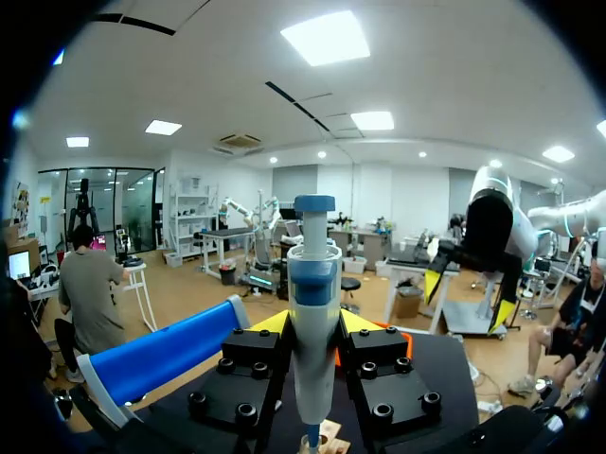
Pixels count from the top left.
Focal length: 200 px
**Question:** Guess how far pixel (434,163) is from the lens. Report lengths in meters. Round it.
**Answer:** 4.06

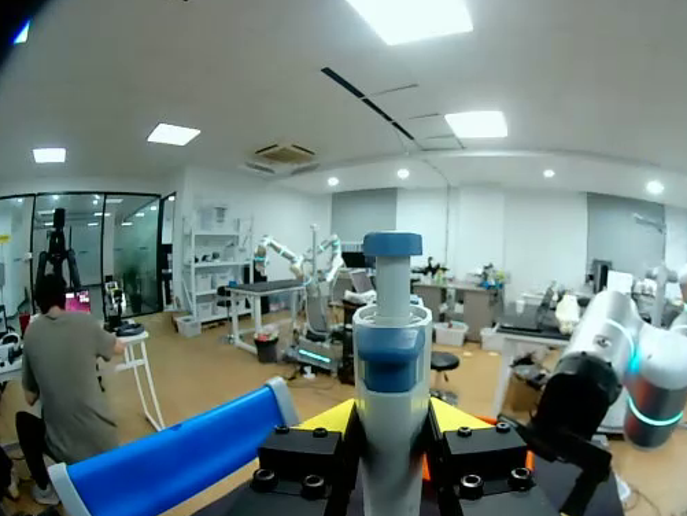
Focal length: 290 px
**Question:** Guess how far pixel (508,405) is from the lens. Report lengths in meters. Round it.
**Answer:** 1.83

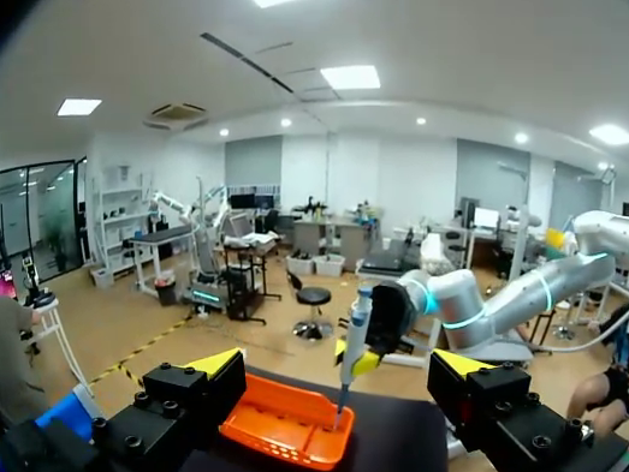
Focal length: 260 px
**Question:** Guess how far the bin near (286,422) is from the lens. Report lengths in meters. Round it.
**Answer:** 0.47

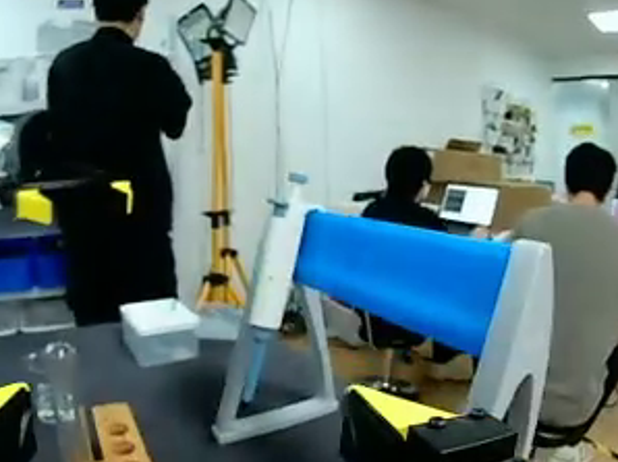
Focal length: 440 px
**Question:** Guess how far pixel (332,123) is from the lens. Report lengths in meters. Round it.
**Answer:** 3.07

